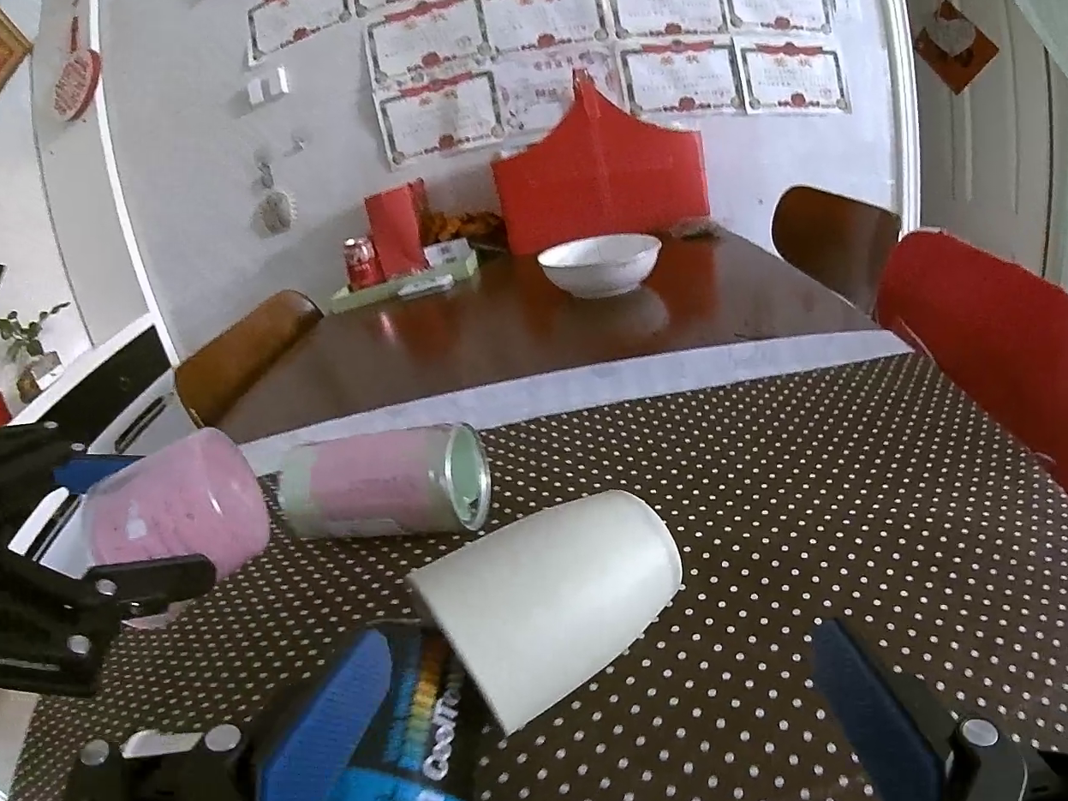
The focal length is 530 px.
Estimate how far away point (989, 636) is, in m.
0.20
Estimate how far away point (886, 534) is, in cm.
27.1
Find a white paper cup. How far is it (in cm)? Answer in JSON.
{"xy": [539, 602], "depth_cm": 19.5}
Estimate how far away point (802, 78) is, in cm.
93.7
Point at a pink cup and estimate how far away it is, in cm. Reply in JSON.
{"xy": [192, 498], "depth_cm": 14.6}
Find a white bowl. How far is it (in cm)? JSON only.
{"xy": [610, 266], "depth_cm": 63.2}
